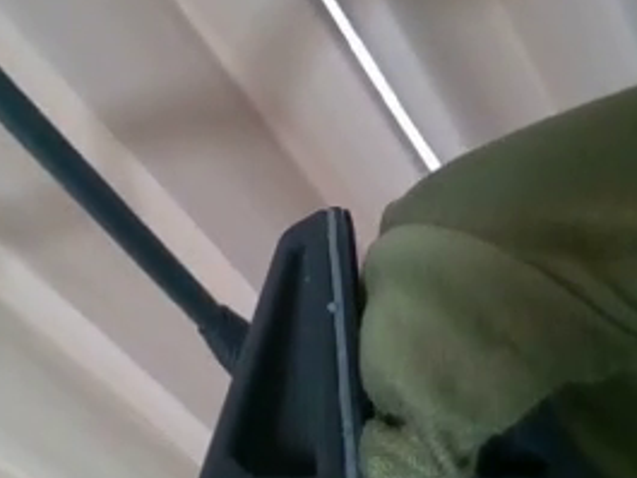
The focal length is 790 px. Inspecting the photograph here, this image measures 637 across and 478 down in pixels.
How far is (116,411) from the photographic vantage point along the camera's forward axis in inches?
31.08

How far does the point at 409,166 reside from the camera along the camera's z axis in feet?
2.196

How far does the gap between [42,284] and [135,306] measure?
0.084 metres

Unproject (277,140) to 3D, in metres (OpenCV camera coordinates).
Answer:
(-0.033, -0.078, 0.630)

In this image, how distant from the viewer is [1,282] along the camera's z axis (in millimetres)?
683

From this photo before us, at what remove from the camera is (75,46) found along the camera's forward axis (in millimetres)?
571

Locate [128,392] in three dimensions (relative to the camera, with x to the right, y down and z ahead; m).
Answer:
(-0.191, 0.155, 0.775)

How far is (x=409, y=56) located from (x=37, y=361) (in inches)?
17.62

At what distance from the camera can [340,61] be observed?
1.962 ft

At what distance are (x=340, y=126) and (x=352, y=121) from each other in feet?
0.034

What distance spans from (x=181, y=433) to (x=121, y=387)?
9.3cm

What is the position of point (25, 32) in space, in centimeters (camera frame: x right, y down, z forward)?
(-21.0, -14.7, 56.0)

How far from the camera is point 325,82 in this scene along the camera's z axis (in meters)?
0.605

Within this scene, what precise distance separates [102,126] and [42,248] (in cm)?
12.7

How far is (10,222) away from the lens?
640mm

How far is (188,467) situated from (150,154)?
1.299 ft

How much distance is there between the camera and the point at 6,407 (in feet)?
2.559

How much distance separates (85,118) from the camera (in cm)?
60.1
